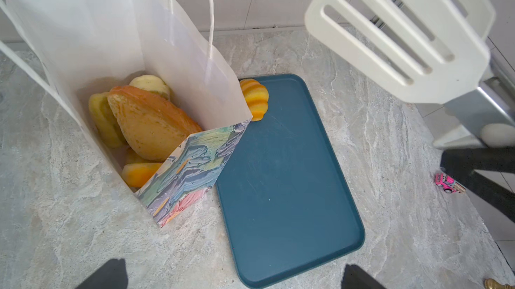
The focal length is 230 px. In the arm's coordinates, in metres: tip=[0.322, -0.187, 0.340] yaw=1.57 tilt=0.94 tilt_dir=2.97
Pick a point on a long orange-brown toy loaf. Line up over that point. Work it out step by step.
Long orange-brown toy loaf: pixel (154, 124)
Spot straight below the gripper: (186, 263)
Gap right in the image ≈ -0.063 m
Gap up in the image ≈ 0.150 m
Image right, in the arm's axes = (cos(yaw), sin(yaw)) = (cos(1.57), sin(1.57)) = (0.001, 1.000)
Image up, in the arm's axes = (-sin(yaw), cos(yaw)) = (-1.000, 0.001)
Move = gap right · image right + gap up · image up = -0.063 · (0.001, 1.000) + 0.150 · (-1.000, 0.001) = (-0.150, -0.063) m
New position = tip + move = (0.322, -0.187) + (-0.150, -0.063) = (0.172, -0.250) m
Distance to move = √((-0.150)² + (-0.063)²) = 0.163 m
Already lined up (within 0.02 m)? 0.163 ≥ 0.02, so no
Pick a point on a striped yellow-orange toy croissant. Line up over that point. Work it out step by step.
Striped yellow-orange toy croissant: pixel (254, 91)
Spot straight below the gripper: (186, 263)
Gap right in the image ≈ 0.107 m
Gap up in the image ≈ 0.290 m
Image right, in the arm's axes = (cos(yaw), sin(yaw)) = (cos(1.57), sin(1.57)) = (0.001, 1.000)
Image up, in the arm's axes = (-sin(yaw), cos(yaw)) = (-1.000, 0.001)
Move = gap right · image right + gap up · image up = 0.107 · (0.001, 1.000) + 0.290 · (-1.000, 0.001) = (-0.290, 0.107) m
New position = tip + move = (0.322, -0.187) + (-0.290, 0.107) = (0.032, -0.080) m
Distance to move = √((-0.290)² + 0.107²) = 0.309 m
Already lined up (within 0.02 m)? 0.309 ≥ 0.02, so no
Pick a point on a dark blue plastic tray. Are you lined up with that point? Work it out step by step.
Dark blue plastic tray: pixel (294, 225)
Spot straight below the gripper: (186, 263)
Gap right in the image ≈ 0.193 m
Gap up in the image ≈ 0.057 m
Image right, in the arm's axes = (cos(yaw), sin(yaw)) = (cos(1.57), sin(1.57)) = (0.001, 1.000)
Image up, in the arm's axes = (-sin(yaw), cos(yaw)) = (-1.000, 0.001)
Move = gap right · image right + gap up · image up = 0.193 · (0.001, 1.000) + 0.057 · (-1.000, 0.001) = (-0.057, 0.193) m
New position = tip + move = (0.322, -0.187) + (-0.057, 0.193) = (0.265, 0.006) m
Distance to move = √((-0.057)² + 0.193²) = 0.201 m
Lined up (within 0.02 m)? 0.201 ≥ 0.02, so no
